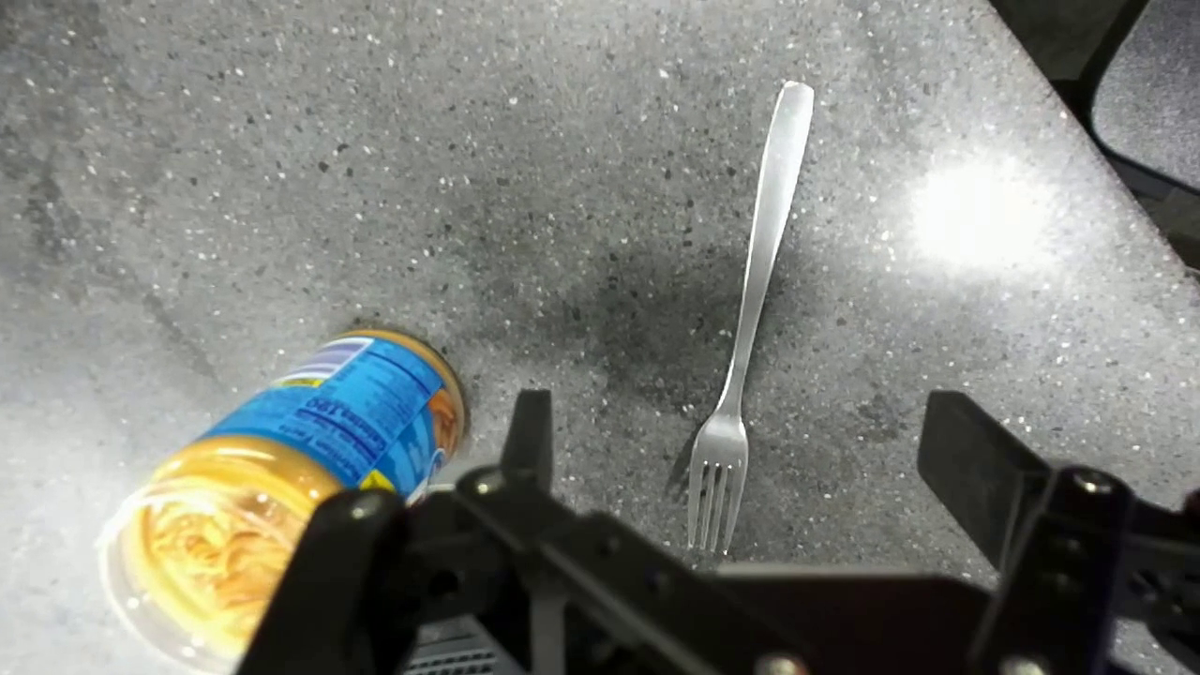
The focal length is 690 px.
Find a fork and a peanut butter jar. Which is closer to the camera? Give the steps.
Fork: pixel (762, 248), depth ~ 26.9 cm
Peanut butter jar: pixel (346, 412), depth ~ 24.0 cm
Depths: 24.0 < 26.9
Closer: peanut butter jar
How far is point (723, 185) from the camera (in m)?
0.26
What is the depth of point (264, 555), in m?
0.20
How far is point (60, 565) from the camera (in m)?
0.38
